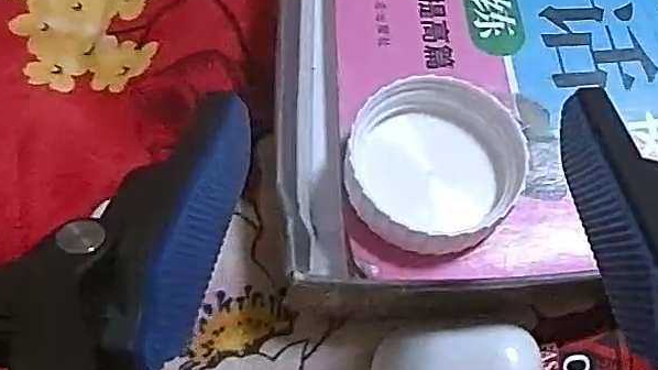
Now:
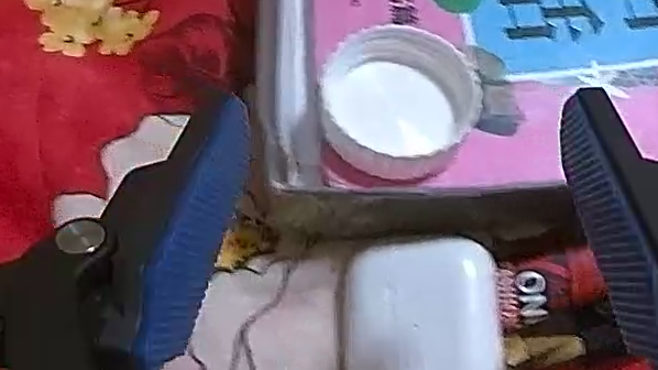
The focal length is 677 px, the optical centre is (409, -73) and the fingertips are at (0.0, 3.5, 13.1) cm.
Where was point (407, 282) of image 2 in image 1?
out of view
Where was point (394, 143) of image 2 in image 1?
[430, 217]
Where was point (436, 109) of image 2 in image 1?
[477, 173]
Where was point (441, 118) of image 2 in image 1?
[484, 183]
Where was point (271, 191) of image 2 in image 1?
[289, 274]
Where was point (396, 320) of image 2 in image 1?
out of view
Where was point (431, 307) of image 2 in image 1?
out of view
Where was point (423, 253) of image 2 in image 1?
[460, 341]
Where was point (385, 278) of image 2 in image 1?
[417, 368]
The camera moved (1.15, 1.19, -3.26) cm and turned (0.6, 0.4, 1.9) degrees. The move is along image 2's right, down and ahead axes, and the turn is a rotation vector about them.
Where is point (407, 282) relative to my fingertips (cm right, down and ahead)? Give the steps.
In image 1: out of view, so can't triangulate
Depth ~ 17.0 cm
Right of the camera ~ -0.1 cm
Down from the camera ~ 9.9 cm
From the fingertips = (right, down, depth) - fingertips = (-0.1, 9.9, 17.0) - (0.0, 3.5, 13.1) = (-0.1, 6.4, 3.9) cm
Between the fingers? no
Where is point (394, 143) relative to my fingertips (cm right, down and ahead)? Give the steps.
In image 1: (430, 217)
Lens distortion: too large to triangulate
Depth ~ 20.5 cm
Right of the camera ~ -0.5 cm
Down from the camera ~ 6.8 cm
From the fingertips = (right, down, depth) - fingertips = (-0.5, 6.8, 20.5) - (0.0, 3.5, 13.1) = (-0.5, 3.3, 7.4) cm
Between the fingers? no
